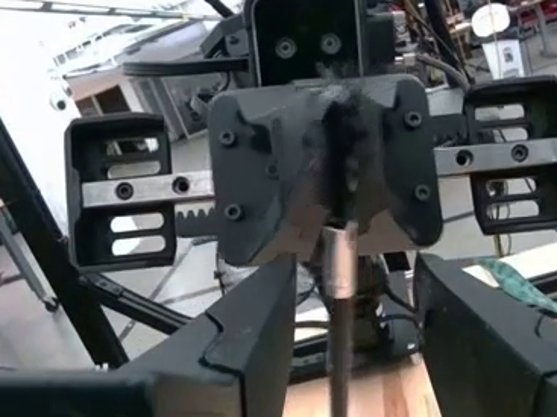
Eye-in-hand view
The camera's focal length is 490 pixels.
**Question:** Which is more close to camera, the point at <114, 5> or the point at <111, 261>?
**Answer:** point at <111, 261>

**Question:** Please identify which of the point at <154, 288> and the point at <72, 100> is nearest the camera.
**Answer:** point at <154, 288>

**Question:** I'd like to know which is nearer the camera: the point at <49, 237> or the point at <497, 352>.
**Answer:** point at <497, 352>

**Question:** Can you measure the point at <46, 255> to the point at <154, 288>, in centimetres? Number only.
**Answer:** 314.3

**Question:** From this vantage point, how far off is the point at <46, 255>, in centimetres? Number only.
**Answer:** 66.9

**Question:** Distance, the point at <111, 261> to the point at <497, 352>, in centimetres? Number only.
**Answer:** 15.1

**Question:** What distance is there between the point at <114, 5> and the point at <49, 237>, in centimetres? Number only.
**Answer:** 456.6

